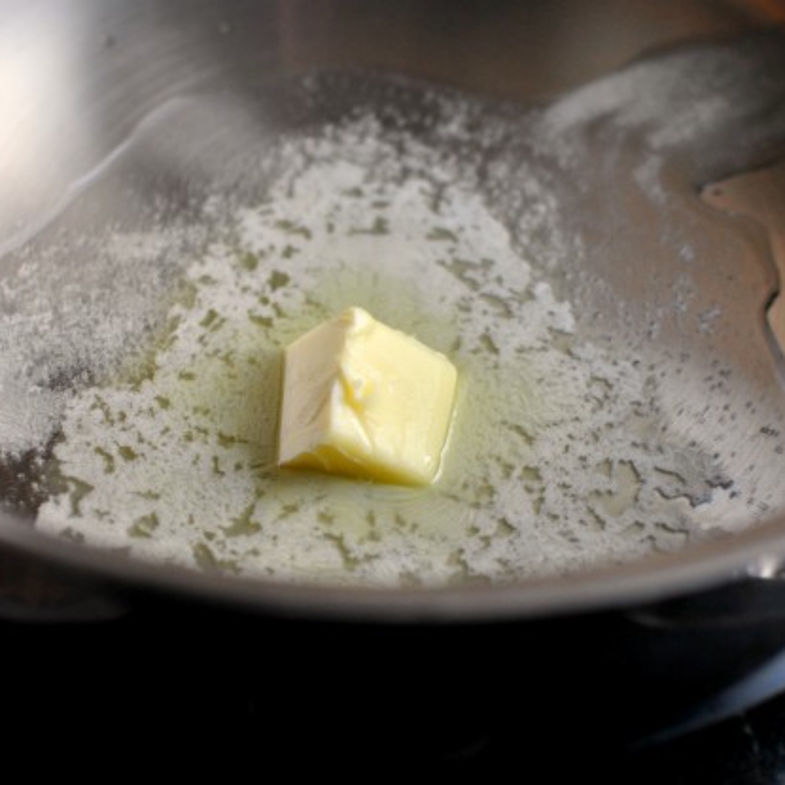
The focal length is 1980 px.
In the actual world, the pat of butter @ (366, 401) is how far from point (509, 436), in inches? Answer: That's roughly 1.1 in.
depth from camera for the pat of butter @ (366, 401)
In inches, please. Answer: It's 13.4 in away.
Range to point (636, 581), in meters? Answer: Roughly 0.266 m from the viewpoint.
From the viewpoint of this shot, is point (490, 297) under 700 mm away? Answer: Yes
